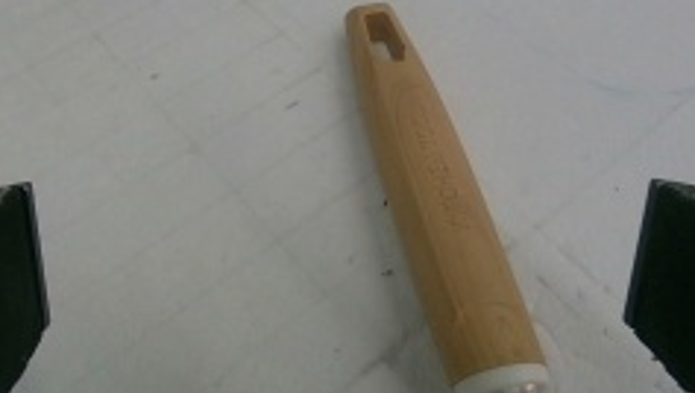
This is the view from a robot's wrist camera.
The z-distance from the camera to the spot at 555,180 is 0.176 metres.
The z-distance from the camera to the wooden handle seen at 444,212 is 0.153 metres.
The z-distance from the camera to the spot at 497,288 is 0.142 metres.
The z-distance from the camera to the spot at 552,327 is 0.156 metres.
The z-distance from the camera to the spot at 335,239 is 0.161 metres.
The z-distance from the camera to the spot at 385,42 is 0.195 metres.
